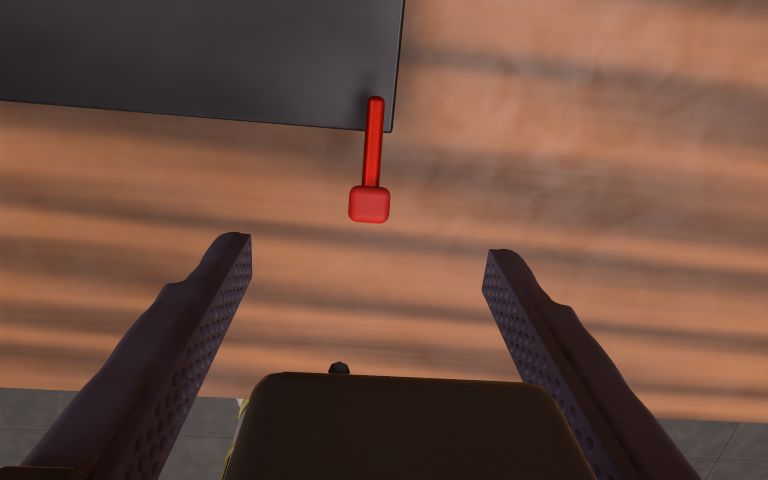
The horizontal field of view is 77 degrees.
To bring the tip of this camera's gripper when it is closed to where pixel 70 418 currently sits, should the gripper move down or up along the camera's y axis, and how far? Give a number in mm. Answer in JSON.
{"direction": "down", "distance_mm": 22}

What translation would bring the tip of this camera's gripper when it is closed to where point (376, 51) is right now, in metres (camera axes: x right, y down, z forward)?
(0.001, -0.095, 0.055)

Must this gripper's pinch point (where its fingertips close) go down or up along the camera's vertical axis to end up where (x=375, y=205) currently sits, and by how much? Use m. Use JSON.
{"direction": "up", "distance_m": 0.023}

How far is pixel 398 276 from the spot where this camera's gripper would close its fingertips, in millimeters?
134

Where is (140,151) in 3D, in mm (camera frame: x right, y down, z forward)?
(-132, -48, 260)

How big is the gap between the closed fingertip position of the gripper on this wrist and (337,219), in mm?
117

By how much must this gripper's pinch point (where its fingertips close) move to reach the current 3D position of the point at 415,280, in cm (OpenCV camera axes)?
(2.5, 1.7, 13.4)

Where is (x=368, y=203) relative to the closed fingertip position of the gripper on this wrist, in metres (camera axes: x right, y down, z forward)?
(-0.002, -0.024, 0.037)

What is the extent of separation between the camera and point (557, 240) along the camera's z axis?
0.292m

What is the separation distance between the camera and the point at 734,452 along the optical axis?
146.2 centimetres

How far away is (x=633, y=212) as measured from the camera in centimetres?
28.5

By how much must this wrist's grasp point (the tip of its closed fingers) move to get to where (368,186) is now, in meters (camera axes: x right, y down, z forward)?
(-0.002, -0.031, 0.040)

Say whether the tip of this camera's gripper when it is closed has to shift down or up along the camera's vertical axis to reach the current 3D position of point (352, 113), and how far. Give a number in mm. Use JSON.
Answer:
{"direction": "up", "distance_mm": 70}

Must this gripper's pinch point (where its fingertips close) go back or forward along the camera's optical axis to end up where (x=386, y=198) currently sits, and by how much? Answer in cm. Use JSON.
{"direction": "forward", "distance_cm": 3.8}

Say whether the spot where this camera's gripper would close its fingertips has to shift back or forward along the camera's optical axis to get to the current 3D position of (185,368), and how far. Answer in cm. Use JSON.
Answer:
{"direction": "back", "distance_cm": 6.6}

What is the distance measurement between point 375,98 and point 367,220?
0.053 meters

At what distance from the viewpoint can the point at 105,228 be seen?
28.1cm

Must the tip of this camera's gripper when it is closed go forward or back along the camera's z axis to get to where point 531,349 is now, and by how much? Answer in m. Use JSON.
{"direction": "back", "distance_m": 0.045}
